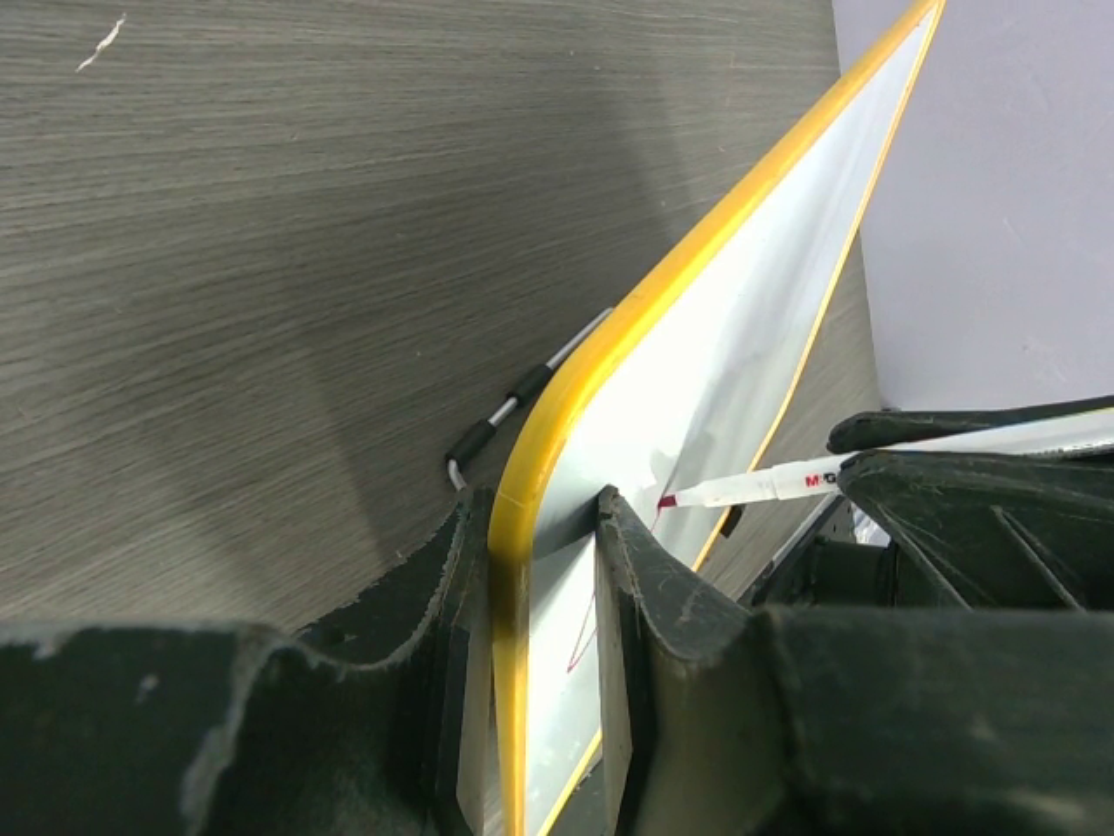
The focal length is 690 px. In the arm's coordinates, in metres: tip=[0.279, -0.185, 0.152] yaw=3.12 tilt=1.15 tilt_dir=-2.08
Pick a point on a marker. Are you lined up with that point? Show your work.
Marker: pixel (1081, 434)
Spot straight below the gripper: (264, 490)
Offset right in the image ~ 0.103 m
Offset up in the image ~ 0.016 m
Image right, in the arm's axes = (cos(yaw), sin(yaw)) = (cos(3.12), sin(3.12)) = (-1.000, 0.022)
Image up, in the arm's axes = (-sin(yaw), cos(yaw)) = (-0.022, -1.000)
Move = offset right * image right + offset up * image up = 0.103 * (-1.000, 0.022) + 0.016 * (-0.022, -1.000) = (-0.103, -0.014) m
New position = tip + move = (0.279, -0.185) + (-0.103, -0.014) = (0.176, -0.199) m
Distance to move = sqrt((-0.103)**2 + (-0.014)**2) = 0.104 m
Lined up (within 0.02 m)? 0.104 >= 0.02, so no
